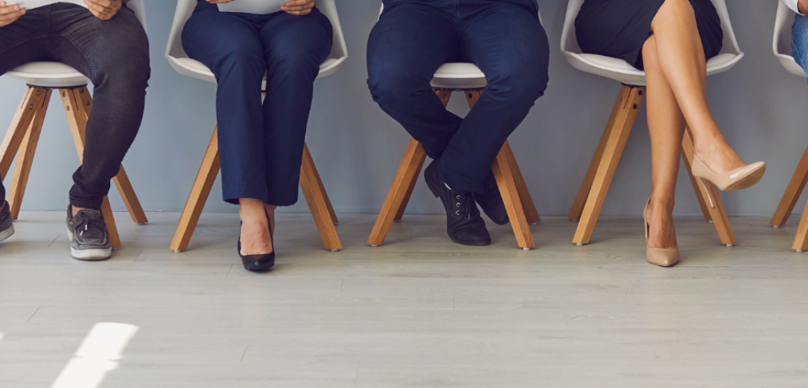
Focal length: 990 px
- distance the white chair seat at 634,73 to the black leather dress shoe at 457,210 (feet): 2
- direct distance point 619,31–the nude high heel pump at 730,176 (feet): 2
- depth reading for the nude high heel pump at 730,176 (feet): 8
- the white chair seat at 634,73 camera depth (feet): 9
